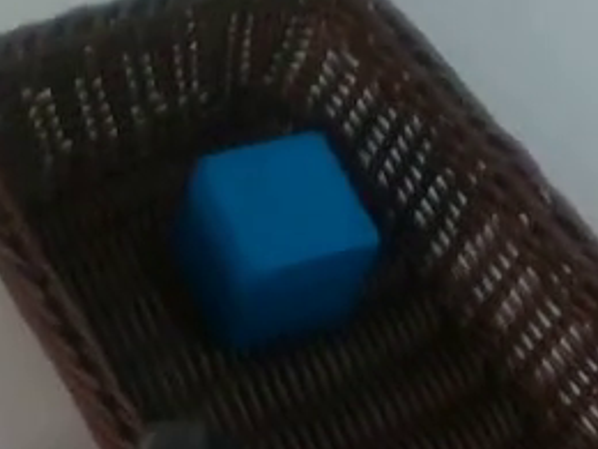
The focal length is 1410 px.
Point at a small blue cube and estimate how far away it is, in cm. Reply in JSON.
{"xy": [274, 231], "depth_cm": 46.9}
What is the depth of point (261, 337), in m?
0.493
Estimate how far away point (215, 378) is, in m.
0.496
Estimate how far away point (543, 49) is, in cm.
63.6
